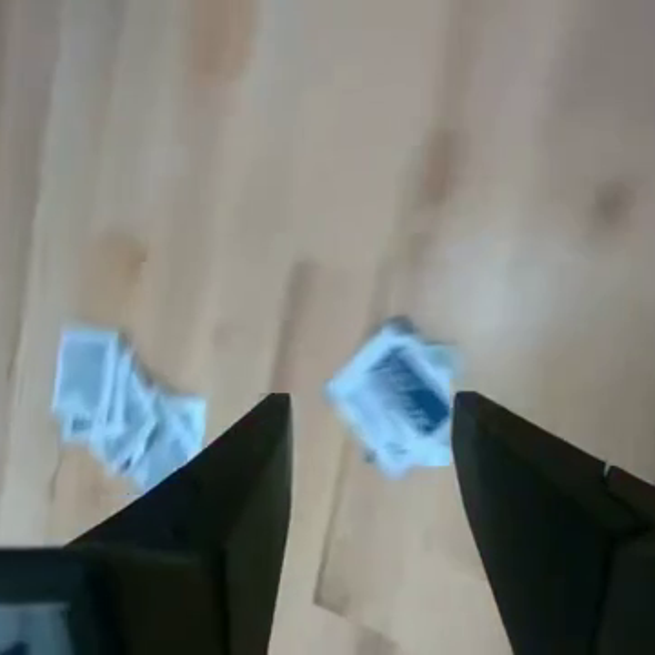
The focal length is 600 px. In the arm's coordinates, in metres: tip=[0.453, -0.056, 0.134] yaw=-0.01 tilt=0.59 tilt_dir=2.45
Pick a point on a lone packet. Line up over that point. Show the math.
Lone packet: at (399, 395)
Going straight down, the gripper lands at: (521, 373)
Gap right in the image ≈ -0.049 m
Gap up in the image ≈ -0.010 m
Image right, in the arm's axes = (cos(yaw), sin(yaw)) = (cos(-0.01), sin(-0.01)) = (1.000, -0.010)
Image up, in the arm's axes = (-sin(yaw), cos(yaw)) = (0.010, 1.000)
Move = gap right × image right + gap up × image up = -0.049 × (1.000, -0.010) + (-0.010) × (0.010, 1.000) = (-0.049, -0.010) m
Goal = tip + move = (0.453, -0.056) + (-0.049, -0.010) = (0.404, -0.066) m
Distance to move = √((-0.049)² + (-0.010)²) = 0.050 m
Lined up to begin with (within 0.02 m)? 0.050 ≥ 0.02, so no
